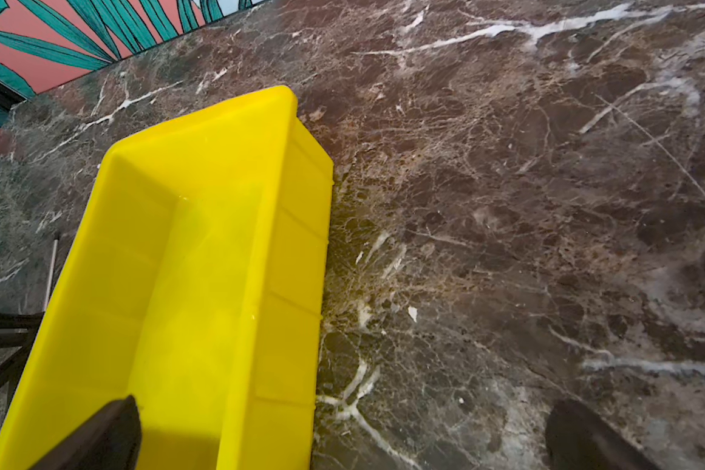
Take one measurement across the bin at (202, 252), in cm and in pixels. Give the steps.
Physical span ≈ 17.3 cm
Opposite edges: (51, 301), (320, 322)
Span in the image = √((320 − 51)² + (322 − 301)²) = 270 px
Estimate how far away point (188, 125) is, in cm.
29.2
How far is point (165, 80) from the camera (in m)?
0.490
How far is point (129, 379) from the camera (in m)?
0.295
